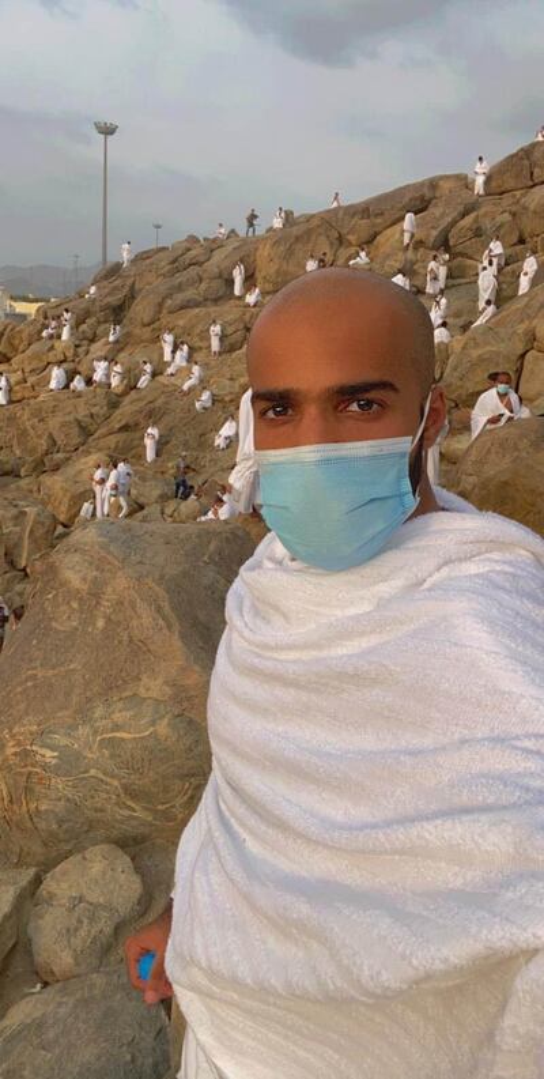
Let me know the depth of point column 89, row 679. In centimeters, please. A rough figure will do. 301
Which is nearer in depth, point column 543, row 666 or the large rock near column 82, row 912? point column 543, row 666
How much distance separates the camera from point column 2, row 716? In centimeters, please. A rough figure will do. 303
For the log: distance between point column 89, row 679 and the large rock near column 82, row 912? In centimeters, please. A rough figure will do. 66
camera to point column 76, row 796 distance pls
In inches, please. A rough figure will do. 116
